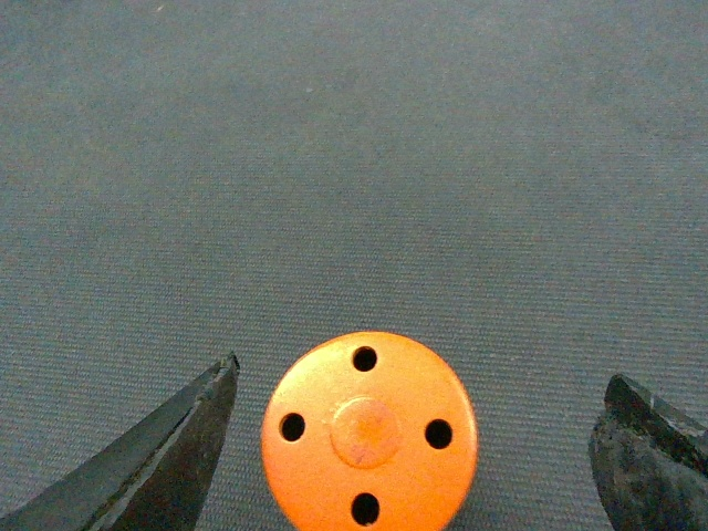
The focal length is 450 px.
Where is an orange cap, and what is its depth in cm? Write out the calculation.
Pixel: (370, 434)
Endpoints: (262, 431), (476, 431)
Span in pixels = 476 - 262 = 214 px
Physical span ~ 4.6 cm
Depth = focal length * physical span / span in pixels = 450 * 4.6 / 214 = 9.7 cm
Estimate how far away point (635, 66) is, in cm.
26.6
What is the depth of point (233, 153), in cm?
26.3
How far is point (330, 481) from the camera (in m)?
0.091
